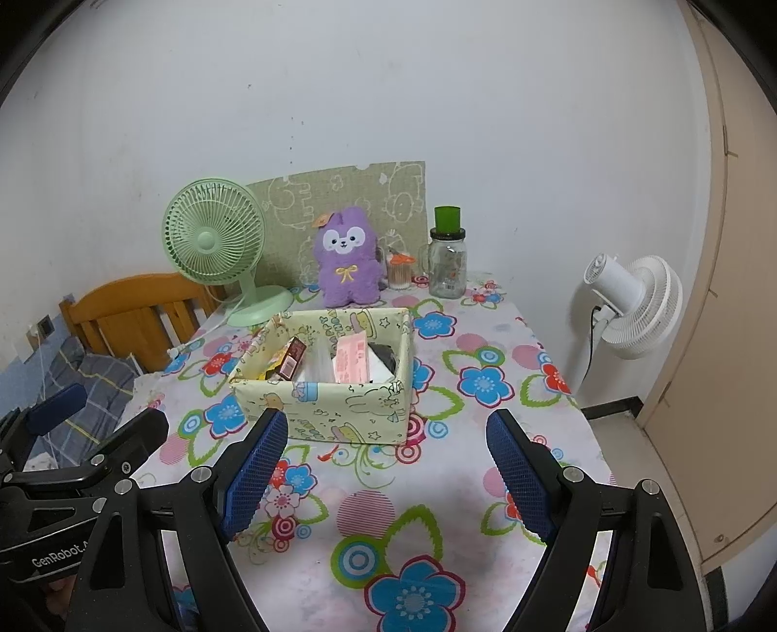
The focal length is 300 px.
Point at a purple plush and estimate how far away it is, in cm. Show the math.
Pixel: (344, 249)
Opposite edges: (317, 261), (375, 253)
Span in the image = sqrt((375 - 317)^2 + (261 - 253)^2) = 59 px
Real span: about 12.4 cm
Depth = focal length * real span / span in the image = 300 * 12.4 / 59 = 63.1 cm
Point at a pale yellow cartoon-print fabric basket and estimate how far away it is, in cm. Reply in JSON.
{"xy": [349, 413], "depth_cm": 29.6}
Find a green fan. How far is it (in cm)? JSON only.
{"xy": [214, 220], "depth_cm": 43.6}
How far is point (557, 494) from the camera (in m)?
0.065
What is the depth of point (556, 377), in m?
0.391
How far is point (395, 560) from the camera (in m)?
0.214
